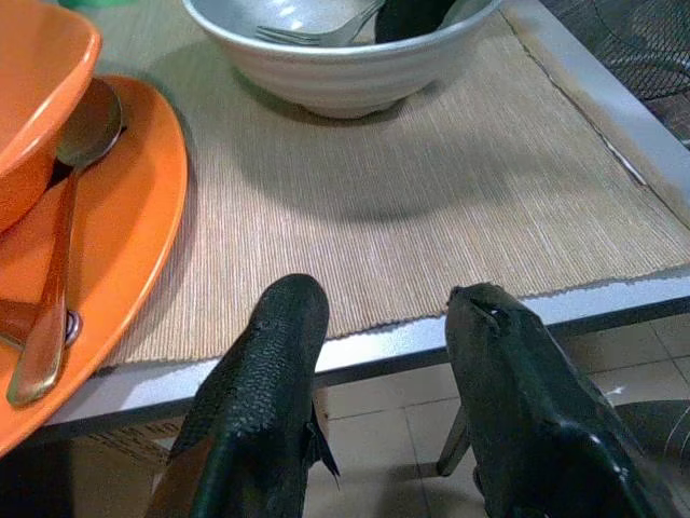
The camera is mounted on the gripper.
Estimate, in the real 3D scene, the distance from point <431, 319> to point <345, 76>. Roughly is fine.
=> about 0.10 metres
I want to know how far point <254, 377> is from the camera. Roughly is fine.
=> about 0.06 metres
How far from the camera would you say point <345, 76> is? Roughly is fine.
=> about 0.17 metres
